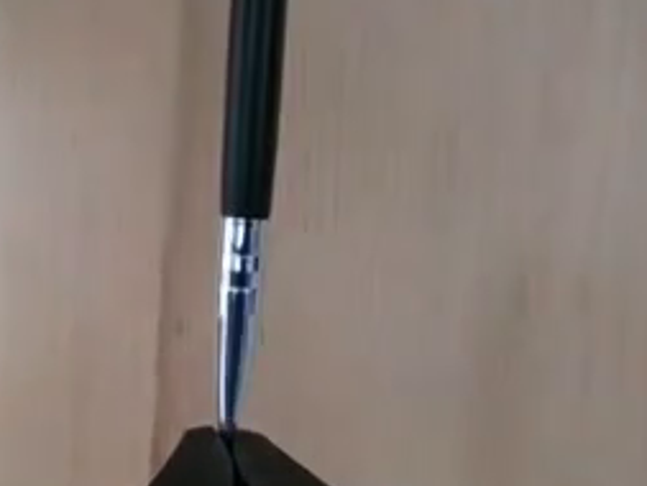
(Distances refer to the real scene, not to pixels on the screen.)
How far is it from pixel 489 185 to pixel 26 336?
107 mm

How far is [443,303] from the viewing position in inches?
6.64

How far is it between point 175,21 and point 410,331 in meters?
0.084

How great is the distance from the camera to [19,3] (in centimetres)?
19.5

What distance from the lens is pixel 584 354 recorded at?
0.534 feet

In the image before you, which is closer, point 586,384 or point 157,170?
point 586,384

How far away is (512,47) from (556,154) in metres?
0.022

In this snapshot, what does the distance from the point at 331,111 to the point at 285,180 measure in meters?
0.017

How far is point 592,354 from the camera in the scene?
0.163 metres

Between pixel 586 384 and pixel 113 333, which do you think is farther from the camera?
pixel 113 333

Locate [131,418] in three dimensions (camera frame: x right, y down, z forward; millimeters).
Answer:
(-43, 39, 180)

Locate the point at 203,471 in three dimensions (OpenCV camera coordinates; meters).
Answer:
(-0.013, 0.025, 0.088)

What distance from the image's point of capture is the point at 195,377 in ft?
0.584

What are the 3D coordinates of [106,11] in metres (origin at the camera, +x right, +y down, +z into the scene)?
(-0.050, -0.053, 0.190)

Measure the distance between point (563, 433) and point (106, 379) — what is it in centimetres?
9.5

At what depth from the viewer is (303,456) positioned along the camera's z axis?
172 mm

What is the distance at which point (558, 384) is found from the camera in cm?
16.3

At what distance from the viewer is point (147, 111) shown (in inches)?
7.30

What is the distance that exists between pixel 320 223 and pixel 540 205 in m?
0.041

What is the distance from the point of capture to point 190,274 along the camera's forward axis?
18.0 centimetres
